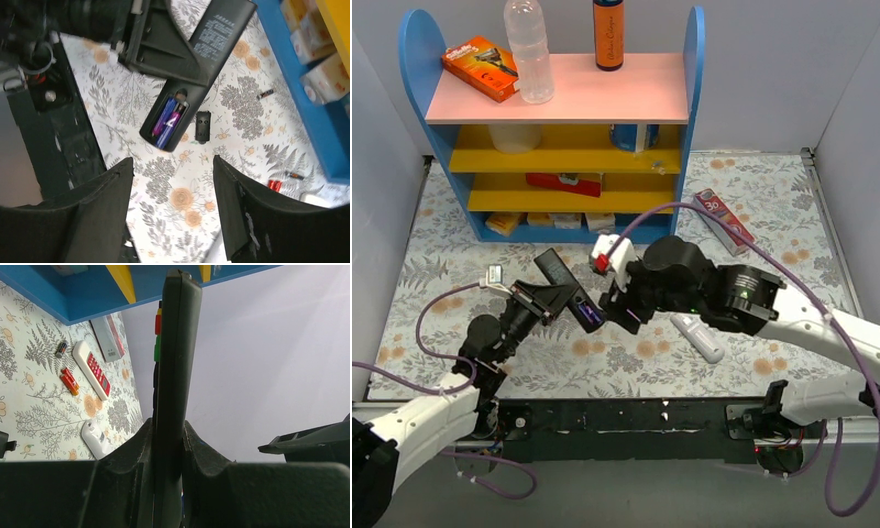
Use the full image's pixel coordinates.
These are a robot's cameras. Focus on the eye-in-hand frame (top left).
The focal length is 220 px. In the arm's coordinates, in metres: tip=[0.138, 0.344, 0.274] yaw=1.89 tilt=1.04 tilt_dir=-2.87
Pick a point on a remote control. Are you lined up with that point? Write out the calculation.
Remote control: pixel (202, 60)
Where the gripper would land, going straight down: (164, 166)
Error right in the image ≈ 0.035 m
Error up in the image ≈ 0.108 m
Image right, in the arm's axes = (cos(yaw), sin(yaw)) = (cos(1.89), sin(1.89)) = (-0.314, 0.949)
Image up, in the arm's axes = (-sin(yaw), cos(yaw)) = (-0.949, -0.314)
Move = error right · image right + error up · image up = 0.035 · (-0.314, 0.949) + 0.108 · (-0.949, -0.314) = (-0.113, -0.001) m
Goal = tip + move = (0.138, 0.344) + (-0.113, -0.001) = (0.025, 0.343) m
Length of the move = √((-0.113)² + (-0.001)²) = 0.113 m
Lined up (within 0.02 m)? 0.113 ≥ 0.02, so no
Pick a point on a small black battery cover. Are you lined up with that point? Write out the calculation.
Small black battery cover: pixel (203, 126)
Where the gripper would land, going straight down: (164, 166)
Error right in the image ≈ 0.073 m
Error up in the image ≈ 0.076 m
Image right, in the arm's axes = (cos(yaw), sin(yaw)) = (cos(1.89), sin(1.89)) = (-0.314, 0.949)
Image up, in the arm's axes = (-sin(yaw), cos(yaw)) = (-0.949, -0.314)
Move = error right · image right + error up · image up = 0.073 · (-0.314, 0.949) + 0.076 · (-0.949, -0.314) = (-0.095, 0.045) m
Goal = tip + move = (0.138, 0.344) + (-0.095, 0.045) = (0.043, 0.389) m
Length of the move = √((-0.095)² + 0.045²) = 0.105 m
Lined up (within 0.02 m)? 0.105 ≥ 0.02, so no
